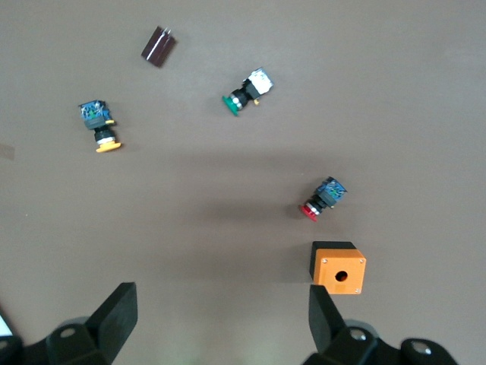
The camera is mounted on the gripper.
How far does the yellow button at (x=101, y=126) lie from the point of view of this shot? 46.4 centimeters
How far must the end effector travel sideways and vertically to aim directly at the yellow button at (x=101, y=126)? Left 21.4 centimeters, then up 11.5 centimeters
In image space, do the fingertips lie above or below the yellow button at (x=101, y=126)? Below
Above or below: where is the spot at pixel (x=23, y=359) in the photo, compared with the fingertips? Below
